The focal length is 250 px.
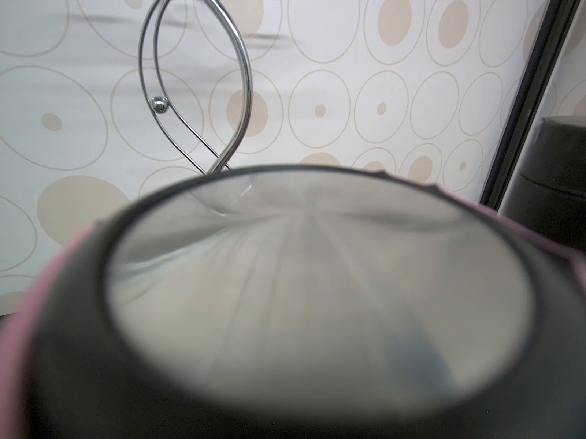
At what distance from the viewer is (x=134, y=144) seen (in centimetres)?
31.7

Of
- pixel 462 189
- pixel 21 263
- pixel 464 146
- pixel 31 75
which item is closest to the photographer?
pixel 31 75

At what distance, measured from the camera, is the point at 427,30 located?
371 millimetres

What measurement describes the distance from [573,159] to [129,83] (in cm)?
39.0

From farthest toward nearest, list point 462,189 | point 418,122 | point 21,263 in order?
point 462,189, point 418,122, point 21,263

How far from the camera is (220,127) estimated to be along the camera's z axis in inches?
13.48

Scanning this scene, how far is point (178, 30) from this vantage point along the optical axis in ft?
0.93

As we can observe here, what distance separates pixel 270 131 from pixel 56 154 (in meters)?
0.26

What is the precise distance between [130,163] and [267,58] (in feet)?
0.72

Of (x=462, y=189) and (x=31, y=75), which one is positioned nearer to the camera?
(x=31, y=75)

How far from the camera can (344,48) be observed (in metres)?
0.35

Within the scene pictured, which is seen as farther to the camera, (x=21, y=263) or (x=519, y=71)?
(x=519, y=71)

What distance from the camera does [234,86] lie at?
32.7 cm

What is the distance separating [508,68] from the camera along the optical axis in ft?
1.46

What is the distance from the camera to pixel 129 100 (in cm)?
29.7

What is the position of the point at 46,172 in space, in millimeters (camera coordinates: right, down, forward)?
(-295, -53, 298)

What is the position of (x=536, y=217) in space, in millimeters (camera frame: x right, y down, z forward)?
(137, -1, 135)

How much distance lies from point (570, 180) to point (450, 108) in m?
0.40

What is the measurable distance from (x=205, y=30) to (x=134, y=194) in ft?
0.71

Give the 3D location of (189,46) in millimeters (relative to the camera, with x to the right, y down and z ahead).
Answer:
(-123, -194, 294)

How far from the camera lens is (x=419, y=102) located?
42.1 centimetres

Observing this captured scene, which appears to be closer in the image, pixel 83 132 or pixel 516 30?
pixel 83 132

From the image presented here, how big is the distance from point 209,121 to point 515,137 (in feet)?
1.95
